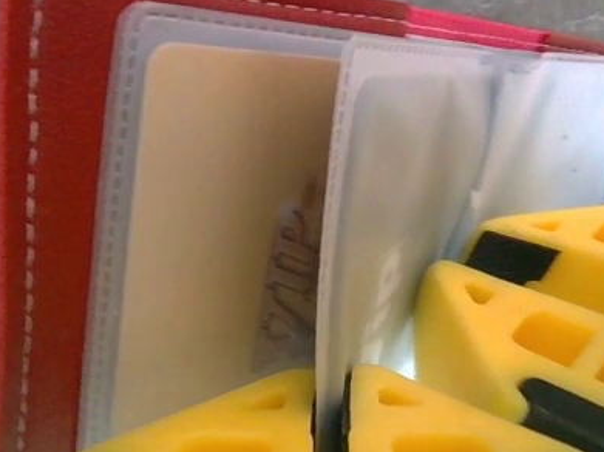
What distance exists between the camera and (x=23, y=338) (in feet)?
0.251

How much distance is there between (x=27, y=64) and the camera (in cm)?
6.6

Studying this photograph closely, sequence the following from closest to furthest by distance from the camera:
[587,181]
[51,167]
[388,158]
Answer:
[51,167] → [388,158] → [587,181]

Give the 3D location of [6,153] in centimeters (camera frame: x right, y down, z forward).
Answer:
(-3.3, -0.8, 6.9)

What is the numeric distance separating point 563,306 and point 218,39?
68 millimetres

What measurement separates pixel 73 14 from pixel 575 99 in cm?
10.0

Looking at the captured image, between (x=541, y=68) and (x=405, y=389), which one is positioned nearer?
(x=405, y=389)

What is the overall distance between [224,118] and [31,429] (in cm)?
4.8

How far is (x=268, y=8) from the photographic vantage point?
8.0 centimetres

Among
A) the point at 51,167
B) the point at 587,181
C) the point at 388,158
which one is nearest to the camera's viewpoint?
the point at 51,167

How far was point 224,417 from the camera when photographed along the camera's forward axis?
0.076 m

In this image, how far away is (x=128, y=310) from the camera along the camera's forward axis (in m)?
0.082

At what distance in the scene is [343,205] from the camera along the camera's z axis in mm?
92

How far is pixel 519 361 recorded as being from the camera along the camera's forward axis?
8.9cm

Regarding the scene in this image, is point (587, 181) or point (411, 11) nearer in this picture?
point (411, 11)

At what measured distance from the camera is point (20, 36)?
65 mm

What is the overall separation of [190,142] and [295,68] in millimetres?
18

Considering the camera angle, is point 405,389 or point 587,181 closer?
point 405,389

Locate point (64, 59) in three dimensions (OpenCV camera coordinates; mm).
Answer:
(-26, -19, 67)

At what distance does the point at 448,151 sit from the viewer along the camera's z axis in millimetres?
105

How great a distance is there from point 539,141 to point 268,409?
0.257 feet

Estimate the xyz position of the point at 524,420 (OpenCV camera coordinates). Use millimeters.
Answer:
(29, 25, 81)
